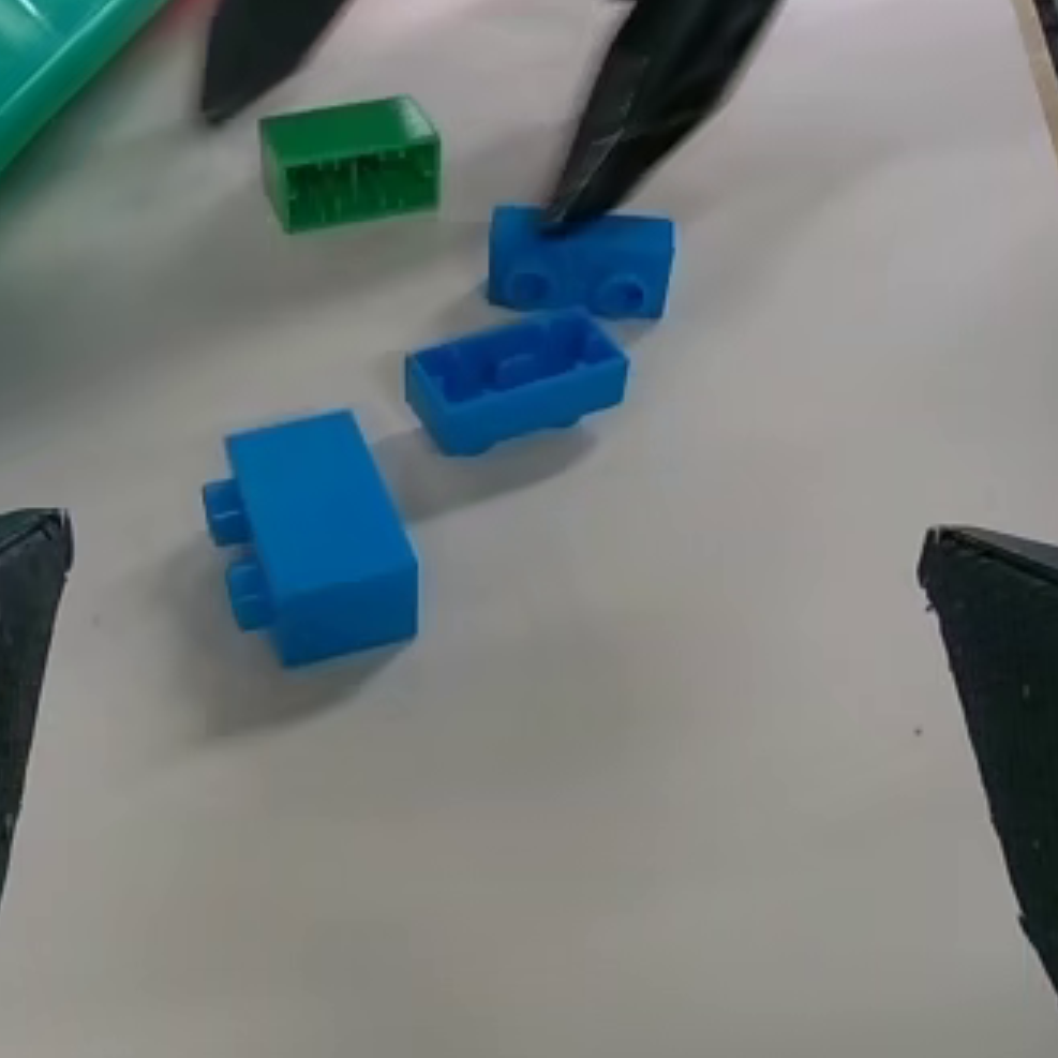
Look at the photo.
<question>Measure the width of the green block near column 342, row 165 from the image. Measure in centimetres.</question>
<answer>~2.2 cm</answer>
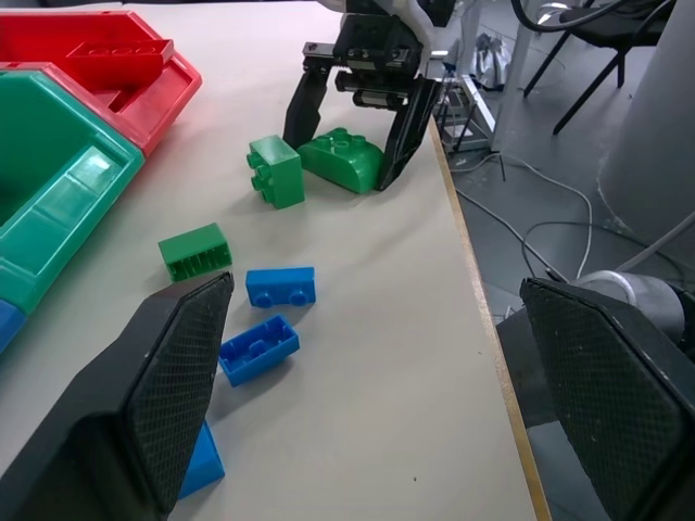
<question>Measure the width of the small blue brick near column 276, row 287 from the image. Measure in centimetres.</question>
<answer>~1.7 cm</answer>
